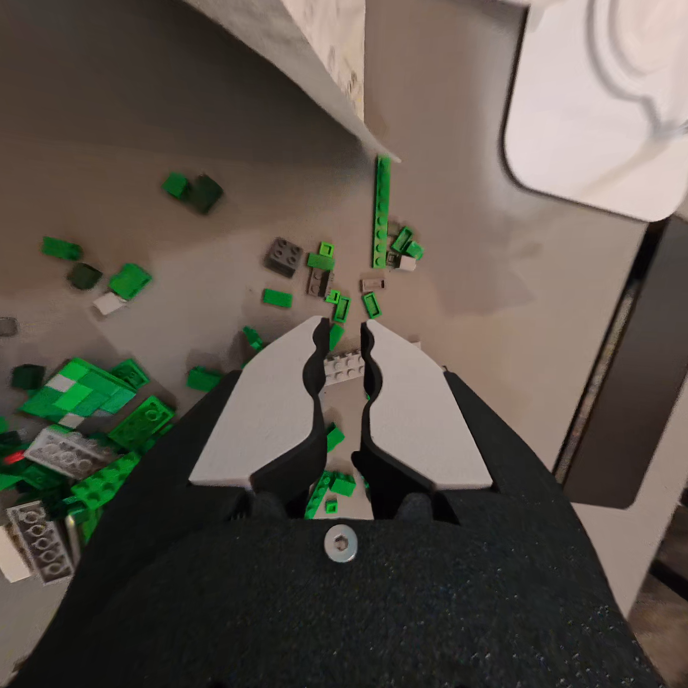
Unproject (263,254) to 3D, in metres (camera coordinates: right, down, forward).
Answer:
(-0.046, -0.051, 0.166)

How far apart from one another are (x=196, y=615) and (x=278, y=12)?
11.5 cm

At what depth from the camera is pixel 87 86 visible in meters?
0.135

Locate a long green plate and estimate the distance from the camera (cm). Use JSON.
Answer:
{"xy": [381, 212], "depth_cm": 17.4}

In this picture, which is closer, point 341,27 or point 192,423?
point 192,423

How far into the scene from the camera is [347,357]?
18.2 centimetres

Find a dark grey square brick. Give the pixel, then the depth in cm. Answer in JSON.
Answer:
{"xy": [283, 257], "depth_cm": 16.1}

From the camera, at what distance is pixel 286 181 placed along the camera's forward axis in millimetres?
162

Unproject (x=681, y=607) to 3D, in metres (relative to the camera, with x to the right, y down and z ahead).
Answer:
(1.936, 1.516, 1.658)

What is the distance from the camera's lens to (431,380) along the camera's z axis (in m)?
0.091

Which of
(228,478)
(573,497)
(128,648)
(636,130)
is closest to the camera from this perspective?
(128,648)

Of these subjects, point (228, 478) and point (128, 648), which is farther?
point (228, 478)

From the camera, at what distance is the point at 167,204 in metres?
0.151

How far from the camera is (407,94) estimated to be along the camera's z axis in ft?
0.555

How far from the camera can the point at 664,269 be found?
23.8 centimetres

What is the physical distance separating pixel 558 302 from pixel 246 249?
22.6cm

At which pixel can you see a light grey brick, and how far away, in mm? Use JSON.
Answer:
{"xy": [344, 366], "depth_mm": 183}

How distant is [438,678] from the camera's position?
3.7 centimetres

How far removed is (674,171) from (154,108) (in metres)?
0.352

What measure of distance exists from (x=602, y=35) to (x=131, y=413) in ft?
1.208
